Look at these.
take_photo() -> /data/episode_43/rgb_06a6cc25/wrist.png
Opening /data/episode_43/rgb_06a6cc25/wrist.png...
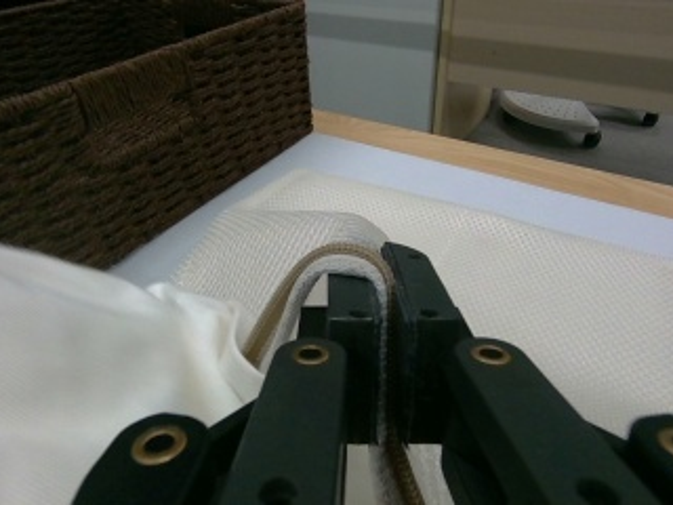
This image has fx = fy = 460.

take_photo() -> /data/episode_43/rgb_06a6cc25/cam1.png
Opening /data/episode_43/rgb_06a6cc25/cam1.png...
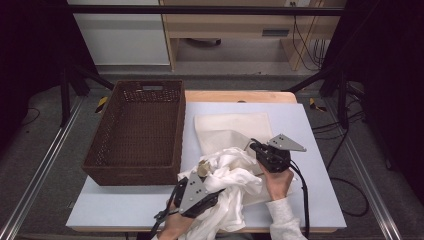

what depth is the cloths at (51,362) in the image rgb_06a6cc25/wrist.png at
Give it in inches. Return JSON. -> {"estimate_in": 7.7}
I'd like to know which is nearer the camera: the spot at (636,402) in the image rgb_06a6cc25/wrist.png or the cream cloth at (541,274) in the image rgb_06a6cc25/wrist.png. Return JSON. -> {"estimate": "spot at (636,402) in the image rgb_06a6cc25/wrist.png"}
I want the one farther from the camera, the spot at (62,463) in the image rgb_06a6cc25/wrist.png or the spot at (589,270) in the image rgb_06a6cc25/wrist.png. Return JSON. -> {"estimate": "spot at (589,270) in the image rgb_06a6cc25/wrist.png"}
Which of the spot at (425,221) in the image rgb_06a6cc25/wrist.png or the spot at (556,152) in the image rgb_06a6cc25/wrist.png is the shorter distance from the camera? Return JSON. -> {"estimate": "spot at (425,221) in the image rgb_06a6cc25/wrist.png"}
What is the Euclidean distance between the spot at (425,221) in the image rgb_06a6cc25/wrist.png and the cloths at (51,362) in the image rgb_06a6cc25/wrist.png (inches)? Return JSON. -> {"estimate_in": 9.5}
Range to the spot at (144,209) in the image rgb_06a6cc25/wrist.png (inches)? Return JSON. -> {"estimate_in": 12.6}
